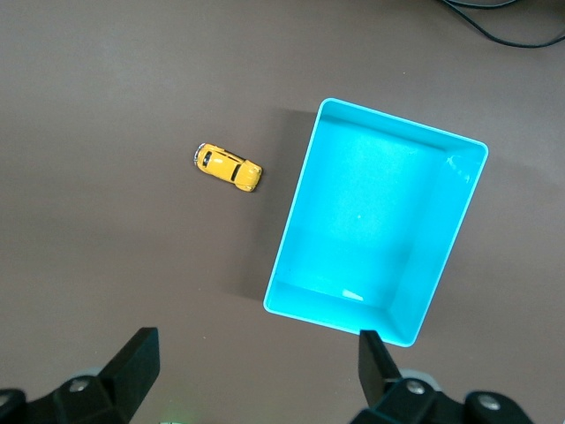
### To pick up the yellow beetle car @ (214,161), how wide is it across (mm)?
44 mm

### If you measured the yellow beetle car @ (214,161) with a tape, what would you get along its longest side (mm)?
111 mm

